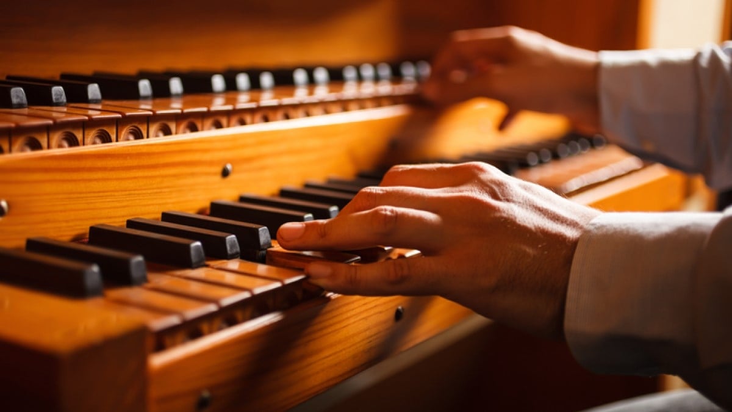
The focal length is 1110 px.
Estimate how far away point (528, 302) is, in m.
0.673
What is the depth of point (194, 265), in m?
0.624
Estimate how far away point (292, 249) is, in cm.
65.1
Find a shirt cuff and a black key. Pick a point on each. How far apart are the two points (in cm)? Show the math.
Shirt cuff: pixel (636, 292), depth ~ 67.0 cm
Black key: pixel (97, 255), depth ~ 59.0 cm
Offset in the image plane ~ 30.7 cm
Depth offset = 67.0 - 59.0 = 8.0 cm
Distance = sqrt(offset in the image plane**2 + depth offset**2) = sqrt(30.7**2 + 8.0**2) = 31.7 cm
